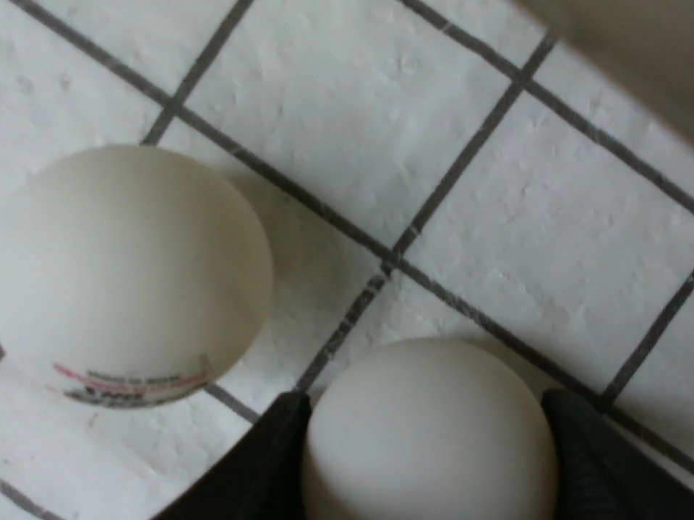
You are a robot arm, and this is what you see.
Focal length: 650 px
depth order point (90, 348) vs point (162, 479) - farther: point (162, 479)
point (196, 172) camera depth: 10 centimeters
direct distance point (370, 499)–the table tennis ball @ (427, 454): 1 centimeter
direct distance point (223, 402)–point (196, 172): 5 centimeters
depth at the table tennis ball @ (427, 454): 9 centimeters
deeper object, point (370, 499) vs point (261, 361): point (261, 361)
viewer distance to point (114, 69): 12 centimeters
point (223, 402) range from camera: 13 centimeters
